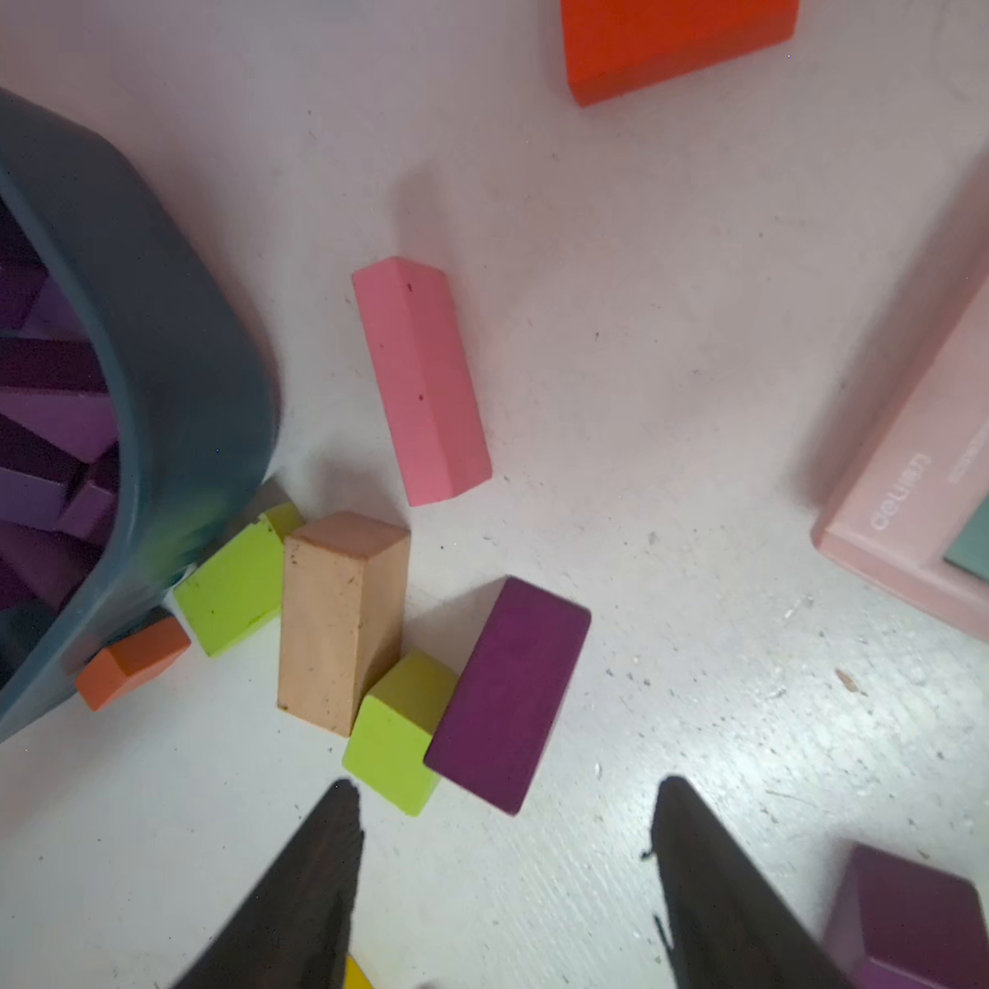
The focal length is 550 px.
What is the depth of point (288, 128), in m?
0.176
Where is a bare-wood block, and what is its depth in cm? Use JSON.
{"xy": [348, 554], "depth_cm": 16.6}
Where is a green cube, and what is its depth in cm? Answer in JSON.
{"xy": [403, 705], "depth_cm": 17.4}
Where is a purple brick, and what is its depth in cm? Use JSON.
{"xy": [502, 712], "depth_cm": 15.7}
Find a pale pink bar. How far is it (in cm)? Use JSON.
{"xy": [403, 290], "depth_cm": 14.3}
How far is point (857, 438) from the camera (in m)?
0.140
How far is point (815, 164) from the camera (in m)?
0.132
